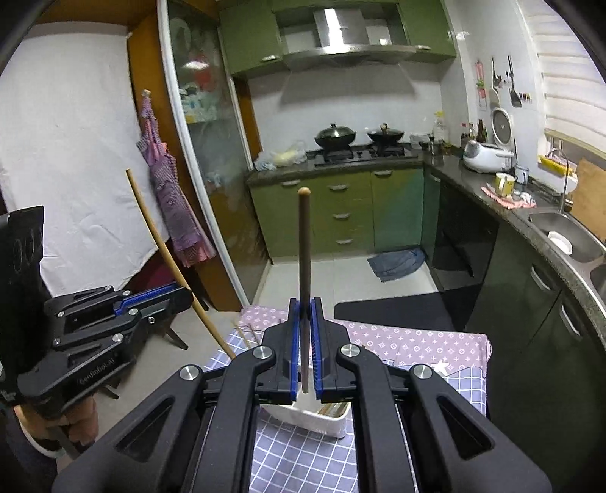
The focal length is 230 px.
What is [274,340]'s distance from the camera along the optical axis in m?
0.09

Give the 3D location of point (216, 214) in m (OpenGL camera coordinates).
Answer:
(-0.480, 0.207, -1.255)

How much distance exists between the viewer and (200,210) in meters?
1.17

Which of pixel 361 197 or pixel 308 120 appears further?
pixel 308 120

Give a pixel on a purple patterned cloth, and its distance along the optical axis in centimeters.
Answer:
(417, 341), 42.9 centimeters

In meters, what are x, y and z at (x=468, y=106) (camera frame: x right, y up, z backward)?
(1.250, 1.076, -1.152)

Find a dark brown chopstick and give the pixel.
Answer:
(304, 266)

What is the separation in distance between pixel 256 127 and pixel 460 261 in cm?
190.7

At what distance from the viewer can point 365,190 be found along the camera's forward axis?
5.161 feet

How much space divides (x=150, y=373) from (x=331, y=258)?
1.70 m

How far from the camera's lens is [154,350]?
137.4 cm

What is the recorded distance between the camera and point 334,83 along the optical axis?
159.3 centimetres

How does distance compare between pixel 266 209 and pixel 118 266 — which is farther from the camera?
pixel 266 209

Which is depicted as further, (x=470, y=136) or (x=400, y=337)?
(x=470, y=136)

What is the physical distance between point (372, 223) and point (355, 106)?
1.03m

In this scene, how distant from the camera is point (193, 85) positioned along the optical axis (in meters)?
0.97

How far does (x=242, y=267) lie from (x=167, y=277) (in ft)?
1.69

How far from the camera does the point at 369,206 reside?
1634mm

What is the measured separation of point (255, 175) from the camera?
169.5 cm
